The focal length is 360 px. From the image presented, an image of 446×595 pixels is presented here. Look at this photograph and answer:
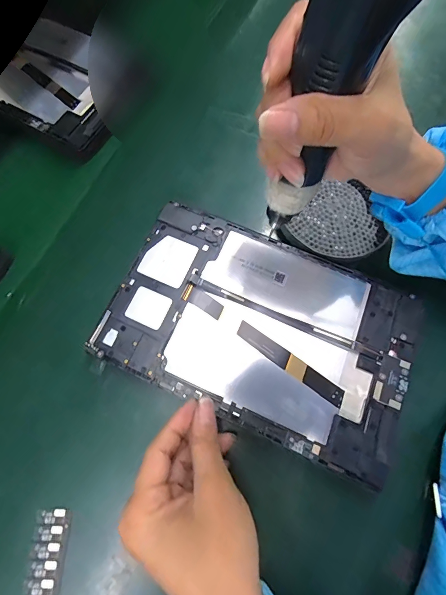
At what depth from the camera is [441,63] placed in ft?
1.280

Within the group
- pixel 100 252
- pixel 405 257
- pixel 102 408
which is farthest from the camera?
pixel 100 252

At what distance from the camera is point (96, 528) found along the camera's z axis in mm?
291

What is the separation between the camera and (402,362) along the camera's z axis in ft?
0.953

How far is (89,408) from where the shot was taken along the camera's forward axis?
1.024 feet

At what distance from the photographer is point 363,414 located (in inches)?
11.11

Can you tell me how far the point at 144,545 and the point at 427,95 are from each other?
507 mm

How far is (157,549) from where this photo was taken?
21.6cm

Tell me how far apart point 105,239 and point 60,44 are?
259 mm

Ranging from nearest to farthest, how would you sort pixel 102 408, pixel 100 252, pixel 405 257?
pixel 405 257
pixel 102 408
pixel 100 252

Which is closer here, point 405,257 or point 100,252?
point 405,257

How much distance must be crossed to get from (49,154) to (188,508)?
348 millimetres

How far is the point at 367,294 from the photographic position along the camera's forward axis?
0.996 ft

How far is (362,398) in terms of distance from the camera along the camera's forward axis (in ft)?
0.934

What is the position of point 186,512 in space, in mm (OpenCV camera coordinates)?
(-21, 122, 227)

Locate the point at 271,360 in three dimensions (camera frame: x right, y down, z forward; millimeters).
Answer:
(39, 48, 294)

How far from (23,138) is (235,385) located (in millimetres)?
344

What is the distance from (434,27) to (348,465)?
50.2 centimetres

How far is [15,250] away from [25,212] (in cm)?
4.2

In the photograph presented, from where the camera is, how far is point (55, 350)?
32.4cm

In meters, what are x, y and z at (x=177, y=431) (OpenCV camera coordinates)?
(-0.030, 0.088, 0.256)

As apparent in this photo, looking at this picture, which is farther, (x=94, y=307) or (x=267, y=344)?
(x=94, y=307)

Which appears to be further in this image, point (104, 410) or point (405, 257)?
point (104, 410)
